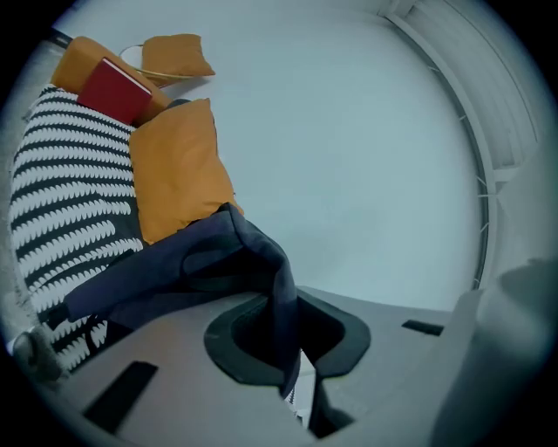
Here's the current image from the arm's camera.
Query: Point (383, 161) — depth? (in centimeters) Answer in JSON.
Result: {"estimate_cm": 52.6}
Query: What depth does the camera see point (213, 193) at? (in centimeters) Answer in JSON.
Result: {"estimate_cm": 36.9}
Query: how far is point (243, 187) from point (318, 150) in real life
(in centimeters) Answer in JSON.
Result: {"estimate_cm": 37.5}
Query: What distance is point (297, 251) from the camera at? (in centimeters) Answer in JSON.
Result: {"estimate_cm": 59.3}
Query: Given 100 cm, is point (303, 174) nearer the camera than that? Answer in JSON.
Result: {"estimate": true}
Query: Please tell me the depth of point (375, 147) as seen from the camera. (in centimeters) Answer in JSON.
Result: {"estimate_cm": 51.9}
